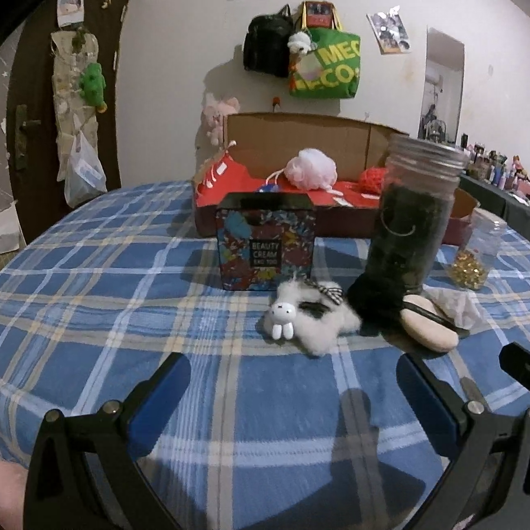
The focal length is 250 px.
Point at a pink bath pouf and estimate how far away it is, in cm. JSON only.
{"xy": [312, 168], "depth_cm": 38.2}
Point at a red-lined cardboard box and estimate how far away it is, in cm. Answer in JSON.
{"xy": [333, 135], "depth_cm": 42.2}
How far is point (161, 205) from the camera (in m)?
0.342
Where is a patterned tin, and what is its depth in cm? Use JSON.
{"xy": [266, 245], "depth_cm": 17.0}
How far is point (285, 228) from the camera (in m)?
0.163
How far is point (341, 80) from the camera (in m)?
0.814
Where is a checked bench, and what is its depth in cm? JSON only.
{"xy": [109, 285], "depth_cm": 17.8}
